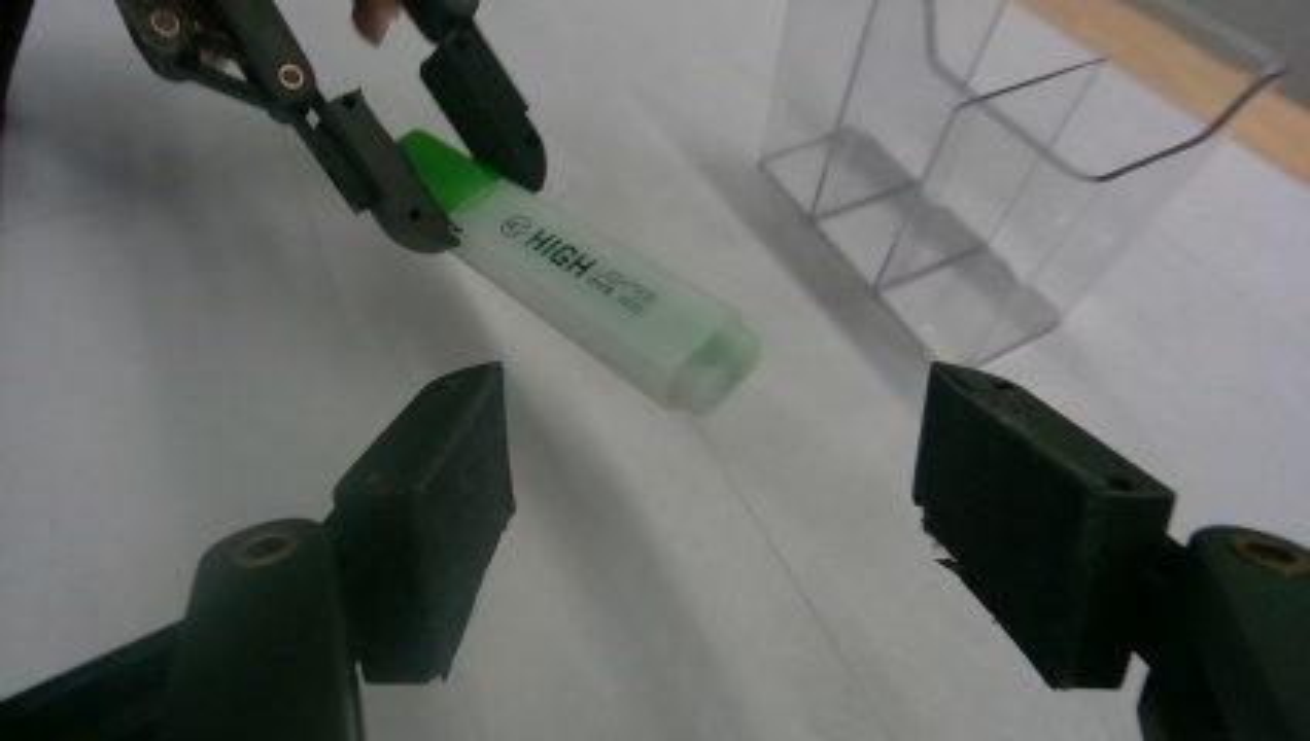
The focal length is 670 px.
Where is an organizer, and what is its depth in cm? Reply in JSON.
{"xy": [993, 128], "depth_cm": 17.5}
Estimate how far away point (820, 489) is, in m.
0.207
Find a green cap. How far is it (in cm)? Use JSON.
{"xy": [461, 180], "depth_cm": 17.1}
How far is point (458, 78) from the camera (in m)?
0.166
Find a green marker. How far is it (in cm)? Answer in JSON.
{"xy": [647, 322], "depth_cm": 14.4}
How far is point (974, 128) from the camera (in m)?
0.181
